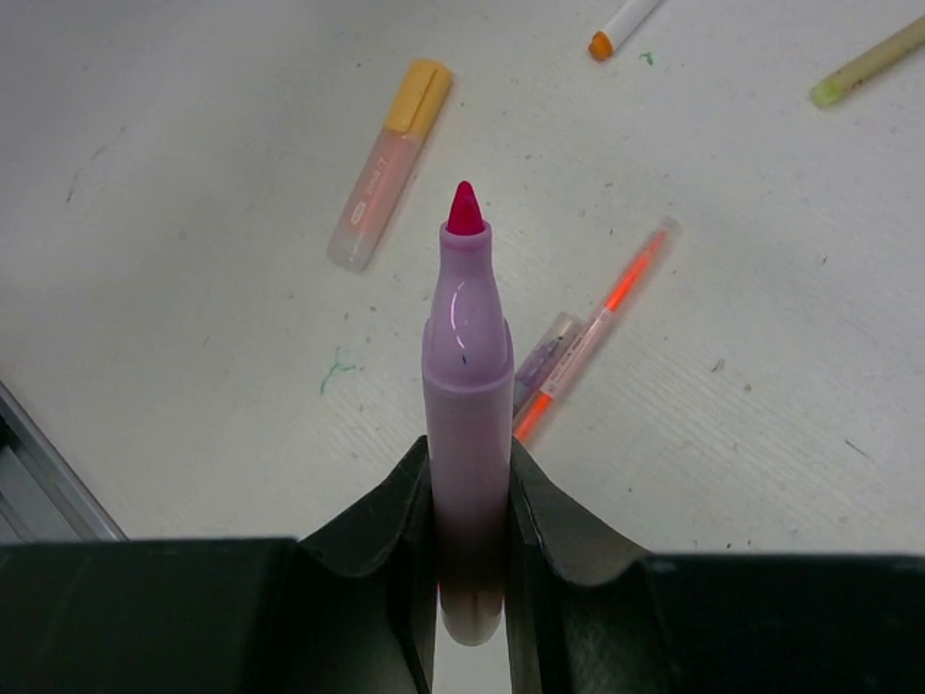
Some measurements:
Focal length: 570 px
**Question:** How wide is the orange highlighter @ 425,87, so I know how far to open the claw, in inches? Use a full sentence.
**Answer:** The orange highlighter @ 425,87 is roughly 0.9 inches across.

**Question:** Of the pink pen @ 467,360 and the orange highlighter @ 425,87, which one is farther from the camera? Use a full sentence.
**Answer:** Comparing the pink pen @ 467,360 and the orange highlighter @ 425,87, the more distant object is the orange highlighter.

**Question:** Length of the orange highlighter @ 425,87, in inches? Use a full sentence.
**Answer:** At full length, the orange highlighter @ 425,87 measures close to 4.6 inches.

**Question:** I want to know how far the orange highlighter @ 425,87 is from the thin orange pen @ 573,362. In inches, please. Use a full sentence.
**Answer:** Measured in 3D, the distance from the orange highlighter @ 425,87 to the thin orange pen @ 573,362 is 6.3 inches.

